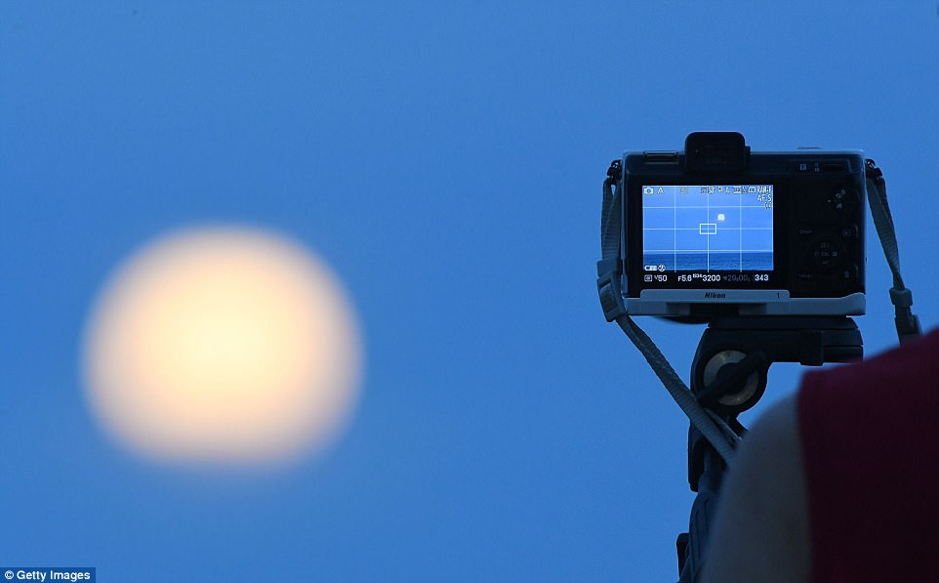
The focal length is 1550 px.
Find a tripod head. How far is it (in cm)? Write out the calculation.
Pixel: (741, 389)
Endpoints: (680, 582), (790, 318)
Apparent size = √((790 − 680)² + (582 − 318)²) = 286 px
True size ≈ 13.3 cm
Distance = focal length × true size / apparent size = 1550 × 13.3 / 286 = 72.1 cm
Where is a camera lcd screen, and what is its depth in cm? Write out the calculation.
Pixel: (707, 229)
Endpoints: (642, 230), (772, 228)
Apparent size = √((772 − 642)² + (230 − 228)²) = 130 px
True size ≈ 6.1 cm
Distance = focal length × true size / apparent size = 1550 × 6.1 / 130 = 72.7 cm
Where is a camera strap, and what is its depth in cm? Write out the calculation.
Pixel: (891, 252)
Endpoints: (870, 160), (911, 338)
Apparent size = √((911 − 870)² + (338 − 160)²) = 183 px
True size ≈ 8.7 cm
Distance = focal length × true size / apparent size = 1550 × 8.7 / 183 = 73.7 cm
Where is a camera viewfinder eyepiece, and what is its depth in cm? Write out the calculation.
Pixel: (715, 152)
Endpoints: (684, 152), (749, 153)
Apparent size = √((749 − 684)² + (153 − 152)²) = 65 px
True size ≈ 3.0 cm
Distance = focal length × true size / apparent size = 1550 × 3.0 / 65 = 71.5 cm
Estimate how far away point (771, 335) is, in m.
0.723
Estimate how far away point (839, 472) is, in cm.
37.2
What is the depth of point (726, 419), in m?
0.720
